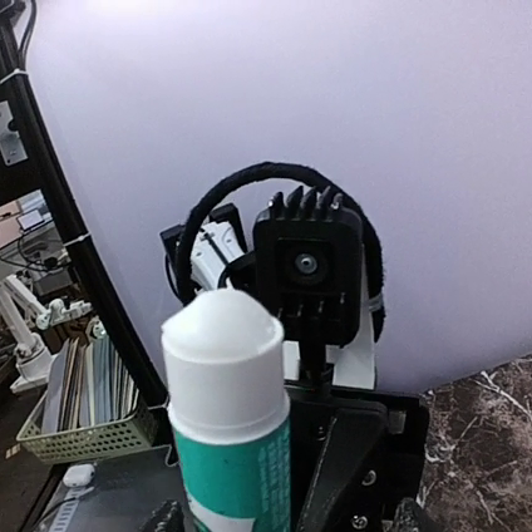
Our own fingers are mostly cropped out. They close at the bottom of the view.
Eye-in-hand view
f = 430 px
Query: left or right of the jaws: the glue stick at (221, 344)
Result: Left
